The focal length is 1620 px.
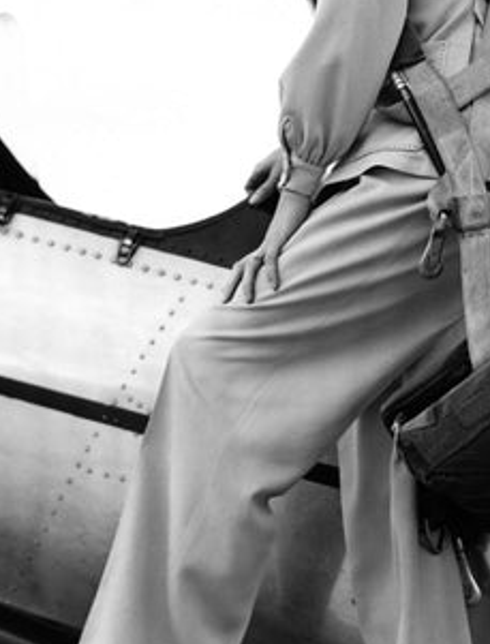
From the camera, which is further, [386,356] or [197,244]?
[197,244]

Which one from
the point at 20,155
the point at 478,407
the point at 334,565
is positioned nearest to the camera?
the point at 478,407

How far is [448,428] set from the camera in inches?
101

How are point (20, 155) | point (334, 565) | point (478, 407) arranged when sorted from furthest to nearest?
point (20, 155)
point (334, 565)
point (478, 407)

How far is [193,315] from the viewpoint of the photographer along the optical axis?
324 centimetres

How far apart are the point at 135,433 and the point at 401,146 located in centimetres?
82

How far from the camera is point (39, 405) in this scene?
3263mm

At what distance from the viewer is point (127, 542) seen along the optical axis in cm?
272

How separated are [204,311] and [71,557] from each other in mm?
614

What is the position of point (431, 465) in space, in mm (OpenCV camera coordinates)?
(299, 230, 2601)

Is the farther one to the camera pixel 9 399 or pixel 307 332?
pixel 9 399

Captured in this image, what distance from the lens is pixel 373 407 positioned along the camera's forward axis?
2909 mm

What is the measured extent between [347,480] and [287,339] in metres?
0.33

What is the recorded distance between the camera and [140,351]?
10.6 feet

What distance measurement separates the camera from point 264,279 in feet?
9.07

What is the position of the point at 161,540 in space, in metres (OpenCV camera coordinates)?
(-0.14, 0.36, 2.74)

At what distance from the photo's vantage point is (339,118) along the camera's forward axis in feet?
8.98

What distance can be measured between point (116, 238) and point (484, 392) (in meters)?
1.08

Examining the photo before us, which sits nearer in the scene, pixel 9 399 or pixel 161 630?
pixel 161 630

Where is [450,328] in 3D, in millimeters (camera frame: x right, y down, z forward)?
(361, 12, 2833)

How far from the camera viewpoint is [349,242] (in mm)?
2728

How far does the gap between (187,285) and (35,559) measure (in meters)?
0.62

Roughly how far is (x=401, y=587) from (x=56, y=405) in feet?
2.84
